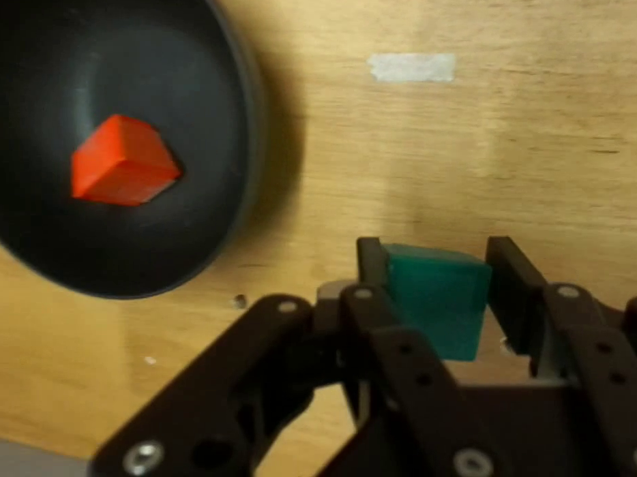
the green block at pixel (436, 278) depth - 16 cm.
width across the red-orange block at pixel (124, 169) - 5 cm.
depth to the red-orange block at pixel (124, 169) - 25 cm.
